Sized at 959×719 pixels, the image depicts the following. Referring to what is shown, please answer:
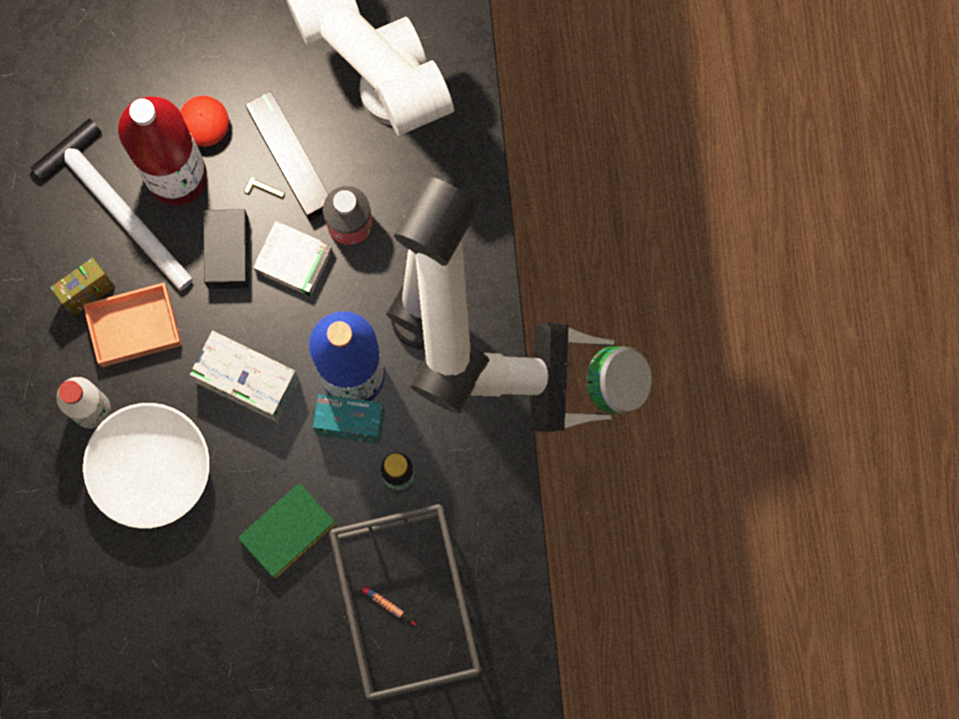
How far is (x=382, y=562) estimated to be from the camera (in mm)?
2814

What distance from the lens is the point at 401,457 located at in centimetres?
270.4

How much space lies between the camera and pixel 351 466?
111.70 inches

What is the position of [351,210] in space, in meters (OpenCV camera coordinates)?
(-0.174, -0.203, 2.768)

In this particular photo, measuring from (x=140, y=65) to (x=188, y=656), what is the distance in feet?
2.79

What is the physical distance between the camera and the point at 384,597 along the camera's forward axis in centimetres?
280.5

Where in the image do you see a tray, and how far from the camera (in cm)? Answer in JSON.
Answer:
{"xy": [132, 325], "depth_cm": 286.9}

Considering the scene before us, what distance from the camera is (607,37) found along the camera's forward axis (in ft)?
12.51

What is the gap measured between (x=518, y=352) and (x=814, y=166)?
1119 millimetres

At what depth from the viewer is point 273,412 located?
2.78m

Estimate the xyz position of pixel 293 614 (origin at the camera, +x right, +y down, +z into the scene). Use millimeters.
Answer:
(-256, 351, 2800)

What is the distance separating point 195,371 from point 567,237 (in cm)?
113.1

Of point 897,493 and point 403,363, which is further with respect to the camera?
point 897,493

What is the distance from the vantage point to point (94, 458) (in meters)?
2.80

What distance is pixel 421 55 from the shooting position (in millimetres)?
2734

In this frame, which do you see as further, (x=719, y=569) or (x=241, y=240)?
(x=719, y=569)

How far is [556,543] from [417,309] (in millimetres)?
1075
